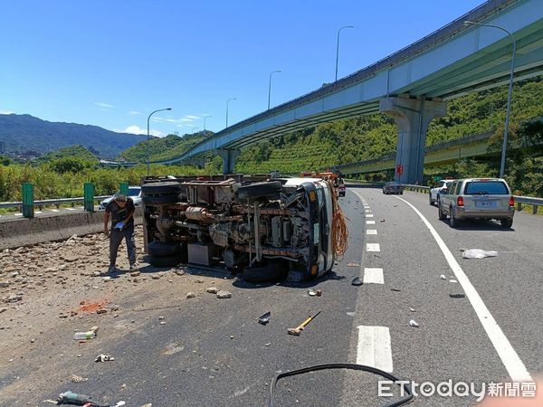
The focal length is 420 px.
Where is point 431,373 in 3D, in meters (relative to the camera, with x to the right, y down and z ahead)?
(1.41, 1.49, 3.73)

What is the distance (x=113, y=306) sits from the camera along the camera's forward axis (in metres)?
6.08

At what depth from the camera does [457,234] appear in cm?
1226

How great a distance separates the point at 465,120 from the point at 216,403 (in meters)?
85.5

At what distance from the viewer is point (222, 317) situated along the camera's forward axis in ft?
17.7

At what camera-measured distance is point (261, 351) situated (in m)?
4.30

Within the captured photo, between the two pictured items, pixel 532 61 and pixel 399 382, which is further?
pixel 532 61

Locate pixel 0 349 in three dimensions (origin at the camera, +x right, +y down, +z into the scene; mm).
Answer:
(-3052, 1646, 4777)

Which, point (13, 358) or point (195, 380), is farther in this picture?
point (13, 358)

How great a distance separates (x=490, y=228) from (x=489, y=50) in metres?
21.3

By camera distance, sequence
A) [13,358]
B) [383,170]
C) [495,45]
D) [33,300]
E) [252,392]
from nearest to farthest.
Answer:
1. [252,392]
2. [13,358]
3. [33,300]
4. [495,45]
5. [383,170]

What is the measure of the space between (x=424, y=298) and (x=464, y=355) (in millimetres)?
1971

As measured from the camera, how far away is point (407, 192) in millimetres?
45875

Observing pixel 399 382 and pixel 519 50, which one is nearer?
pixel 399 382

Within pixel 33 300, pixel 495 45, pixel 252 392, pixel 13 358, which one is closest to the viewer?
pixel 252 392

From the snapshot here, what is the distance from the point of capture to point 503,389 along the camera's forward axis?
3.44m

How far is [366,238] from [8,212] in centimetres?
1709

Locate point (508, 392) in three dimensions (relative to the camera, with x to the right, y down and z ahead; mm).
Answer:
(1884, 1509, 3377)

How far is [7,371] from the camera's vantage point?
4.18 m

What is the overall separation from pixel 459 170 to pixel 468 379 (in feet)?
167

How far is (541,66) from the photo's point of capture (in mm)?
35469

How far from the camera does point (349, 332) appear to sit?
15.5 feet

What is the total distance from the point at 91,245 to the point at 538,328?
36.9 ft
